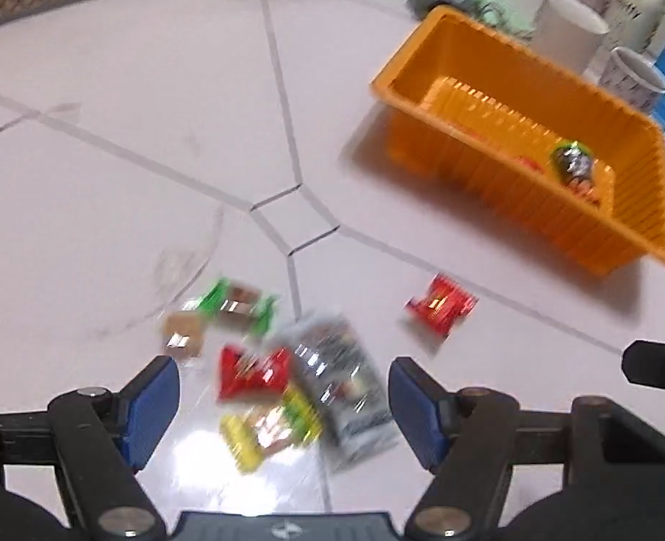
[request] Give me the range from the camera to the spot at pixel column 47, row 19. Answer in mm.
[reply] Approximately 456 mm.
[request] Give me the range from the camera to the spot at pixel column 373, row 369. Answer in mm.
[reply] Approximately 301 mm.
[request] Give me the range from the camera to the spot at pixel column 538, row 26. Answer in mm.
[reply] Approximately 594 mm.
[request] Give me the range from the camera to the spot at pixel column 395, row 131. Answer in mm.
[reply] Approximately 416 mm.
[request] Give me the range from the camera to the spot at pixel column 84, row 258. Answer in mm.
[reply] Approximately 321 mm.
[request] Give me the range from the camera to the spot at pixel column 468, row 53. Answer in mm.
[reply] Approximately 515 mm.
